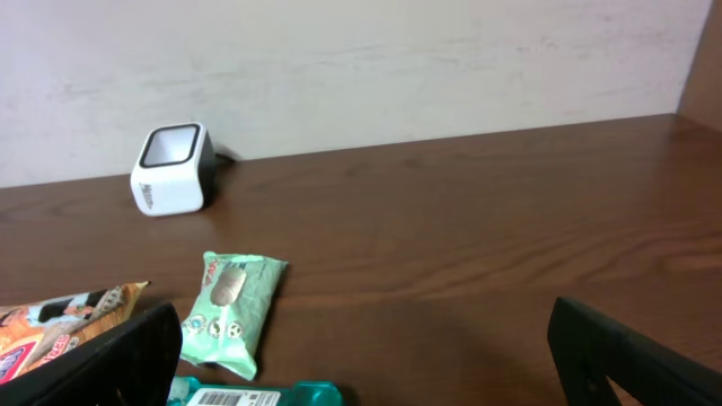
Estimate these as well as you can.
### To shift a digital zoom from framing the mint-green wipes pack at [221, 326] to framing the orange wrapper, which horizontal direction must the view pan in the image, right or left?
Left

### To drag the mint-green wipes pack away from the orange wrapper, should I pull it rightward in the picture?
Yes

